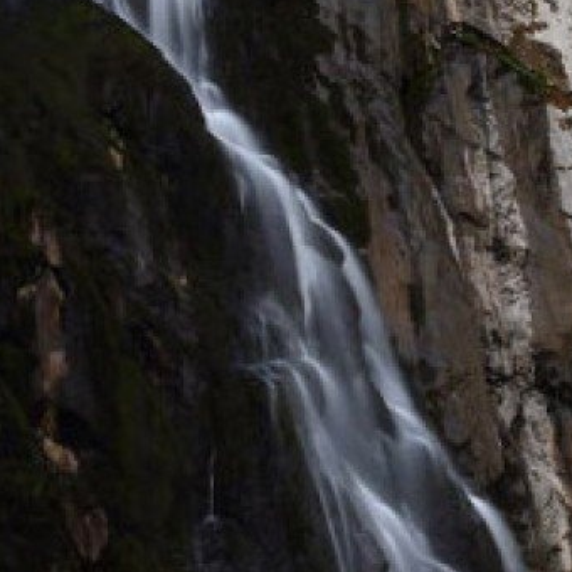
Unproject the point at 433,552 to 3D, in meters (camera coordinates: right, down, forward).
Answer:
(2.03, 3.67, 31.38)

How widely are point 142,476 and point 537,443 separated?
16.4 meters

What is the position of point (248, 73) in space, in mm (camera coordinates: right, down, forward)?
(-607, -3390, 36556)

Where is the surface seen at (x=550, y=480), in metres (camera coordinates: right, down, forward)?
(4.83, 3.55, 41.69)

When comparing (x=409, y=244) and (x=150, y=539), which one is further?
(x=409, y=244)

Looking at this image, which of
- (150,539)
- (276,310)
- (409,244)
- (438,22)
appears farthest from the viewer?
(438,22)

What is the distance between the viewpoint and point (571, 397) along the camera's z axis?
145ft

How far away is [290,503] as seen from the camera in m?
28.0

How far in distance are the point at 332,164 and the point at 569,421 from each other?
950 centimetres

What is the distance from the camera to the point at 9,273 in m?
27.6

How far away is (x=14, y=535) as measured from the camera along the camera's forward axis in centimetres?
2568

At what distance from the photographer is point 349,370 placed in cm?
3235

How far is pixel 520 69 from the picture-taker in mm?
47082

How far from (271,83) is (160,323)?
9038mm

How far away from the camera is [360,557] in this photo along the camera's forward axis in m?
28.9

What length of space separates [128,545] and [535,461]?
16.7m

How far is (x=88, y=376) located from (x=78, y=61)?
208 inches

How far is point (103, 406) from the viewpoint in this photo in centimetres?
2734

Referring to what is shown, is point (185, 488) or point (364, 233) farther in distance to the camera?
point (364, 233)

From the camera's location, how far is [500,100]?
46.1 meters

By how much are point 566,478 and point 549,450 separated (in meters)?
0.64

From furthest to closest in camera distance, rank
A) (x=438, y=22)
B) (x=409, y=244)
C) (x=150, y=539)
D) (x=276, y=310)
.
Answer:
1. (x=438, y=22)
2. (x=409, y=244)
3. (x=276, y=310)
4. (x=150, y=539)

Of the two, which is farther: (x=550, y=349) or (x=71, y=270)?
(x=550, y=349)
